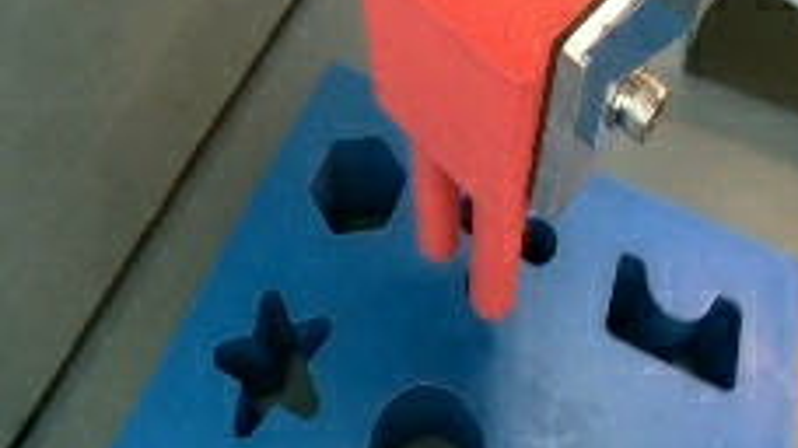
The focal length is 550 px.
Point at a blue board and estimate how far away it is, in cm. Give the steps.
Pixel: (628, 432)
Endpoints: (162, 362), (796, 362)
Span in the image = 796 - 162 = 634 px
Real span ~ 24.6 cm
Distance from the camera = focal length * real span / span in the image = 550 * 24.6 / 634 = 21.3 cm
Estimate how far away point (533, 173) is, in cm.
13.6
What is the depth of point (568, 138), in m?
0.120
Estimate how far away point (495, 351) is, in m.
0.213
